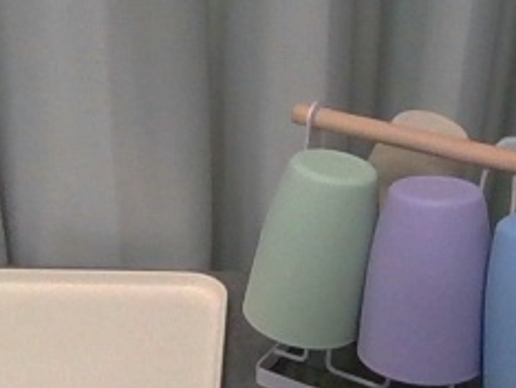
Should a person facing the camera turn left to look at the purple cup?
yes
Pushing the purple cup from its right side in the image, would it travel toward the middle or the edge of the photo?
the middle
